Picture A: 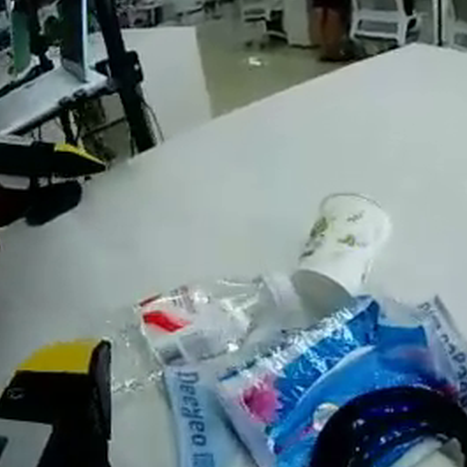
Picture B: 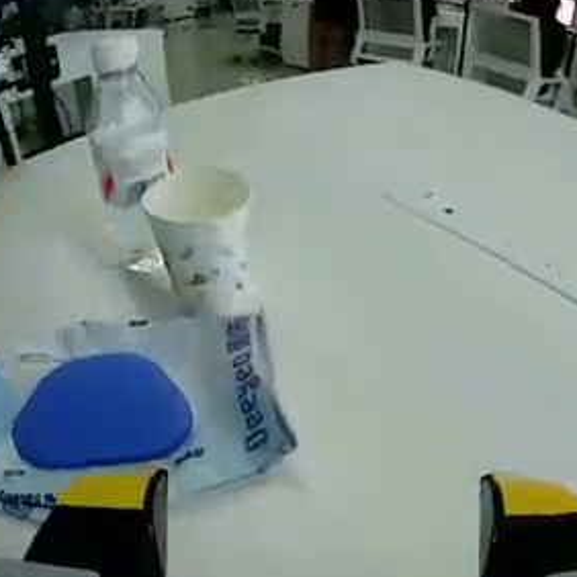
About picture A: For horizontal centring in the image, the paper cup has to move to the left.
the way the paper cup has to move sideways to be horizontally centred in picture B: right.
